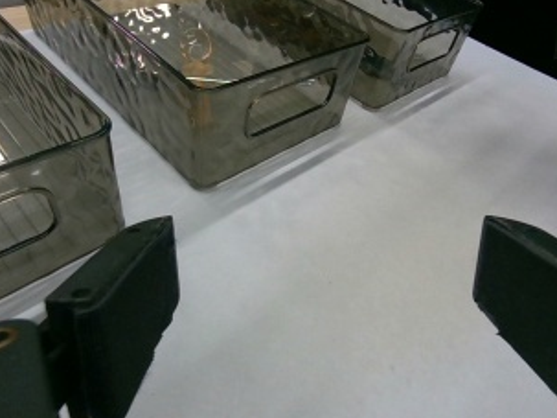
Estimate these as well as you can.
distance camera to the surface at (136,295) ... 7.7 centimetres
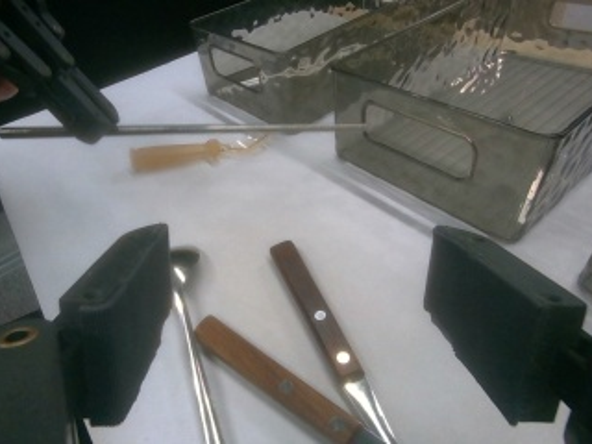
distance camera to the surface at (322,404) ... 18.1 centimetres
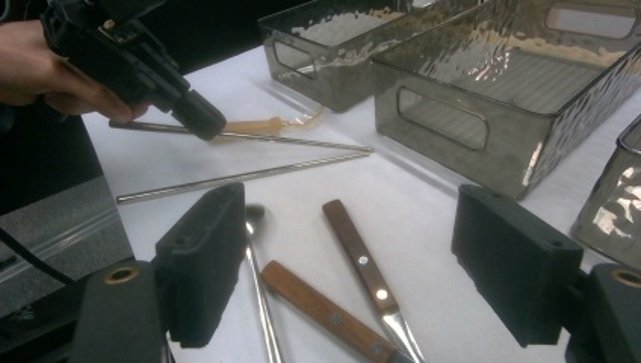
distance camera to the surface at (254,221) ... 25.8 centimetres
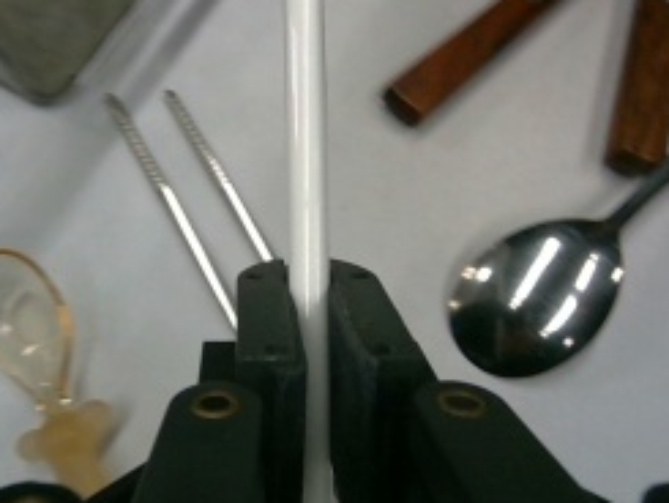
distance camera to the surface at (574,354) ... 17.2 centimetres
